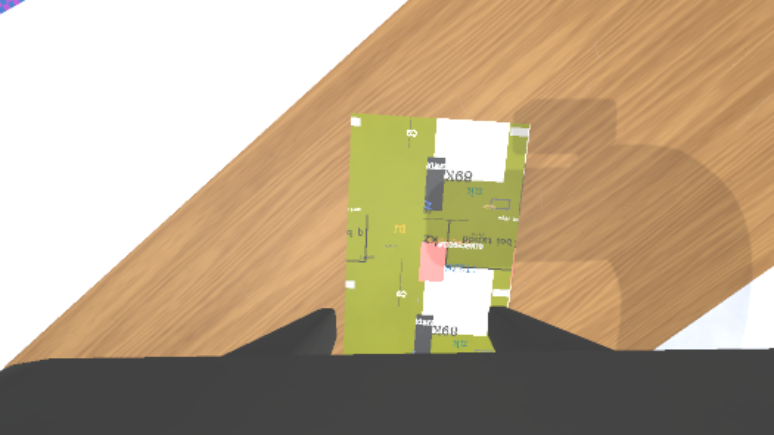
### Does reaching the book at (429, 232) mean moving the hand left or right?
Looks like right.

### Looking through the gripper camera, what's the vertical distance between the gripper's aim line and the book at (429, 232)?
It's 1.1 centimeters up.

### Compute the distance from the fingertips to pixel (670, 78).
I'd put it at 25.4 centimeters.

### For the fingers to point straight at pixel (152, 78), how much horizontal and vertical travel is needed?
Adjust 17.6 centimeters to the left and 11.7 centimeters up.

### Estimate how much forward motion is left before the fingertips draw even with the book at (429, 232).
11.5 centimeters more.

